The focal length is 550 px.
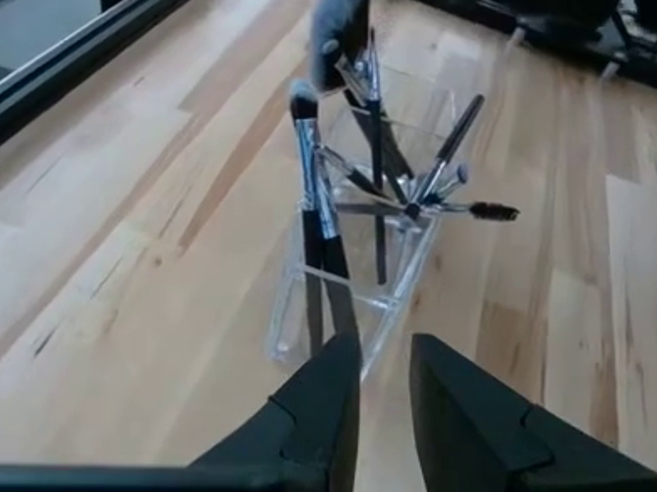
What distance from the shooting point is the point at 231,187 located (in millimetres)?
367

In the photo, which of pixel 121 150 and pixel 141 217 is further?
pixel 121 150

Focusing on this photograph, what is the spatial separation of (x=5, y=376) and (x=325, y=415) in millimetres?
240

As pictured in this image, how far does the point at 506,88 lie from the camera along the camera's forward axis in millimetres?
530

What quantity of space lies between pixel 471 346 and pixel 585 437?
258 mm

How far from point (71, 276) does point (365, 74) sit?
19.3cm

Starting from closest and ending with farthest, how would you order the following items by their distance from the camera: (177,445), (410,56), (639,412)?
(177,445)
(639,412)
(410,56)

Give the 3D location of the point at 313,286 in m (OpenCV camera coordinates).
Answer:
(-0.007, 0.020, 0.265)

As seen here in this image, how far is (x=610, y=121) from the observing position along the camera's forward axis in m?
0.53

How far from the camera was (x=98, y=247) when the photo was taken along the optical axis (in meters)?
0.31

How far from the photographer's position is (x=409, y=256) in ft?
1.15

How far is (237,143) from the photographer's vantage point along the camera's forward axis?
398 millimetres

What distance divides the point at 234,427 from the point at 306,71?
0.33 m

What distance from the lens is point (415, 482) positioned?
25.4cm

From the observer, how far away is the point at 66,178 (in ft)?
1.12

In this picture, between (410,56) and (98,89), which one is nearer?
(98,89)

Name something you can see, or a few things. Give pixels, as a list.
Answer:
- small spoolie-tipped wand (478, 212)
- fluffy-headed brush (341, 7)
- small clear holder (358, 279)
- makeup supplies (375, 178)

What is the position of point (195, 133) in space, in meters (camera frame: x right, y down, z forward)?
(-0.095, -0.080, 0.396)
